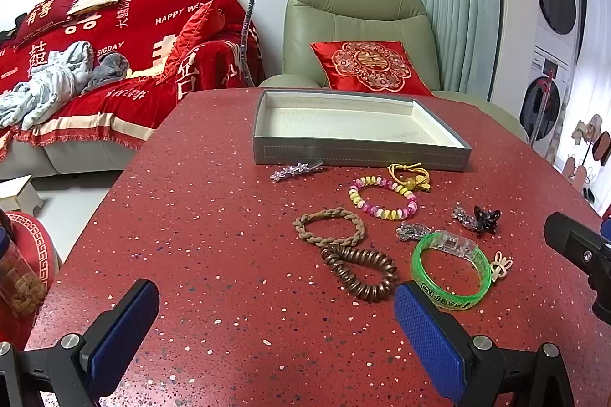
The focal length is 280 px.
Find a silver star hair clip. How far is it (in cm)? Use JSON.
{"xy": [303, 167], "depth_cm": 31.1}
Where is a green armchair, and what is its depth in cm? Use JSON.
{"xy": [331, 5], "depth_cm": 107.3}
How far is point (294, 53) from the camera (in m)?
1.140
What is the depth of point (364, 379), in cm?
13.9
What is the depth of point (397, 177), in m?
0.312
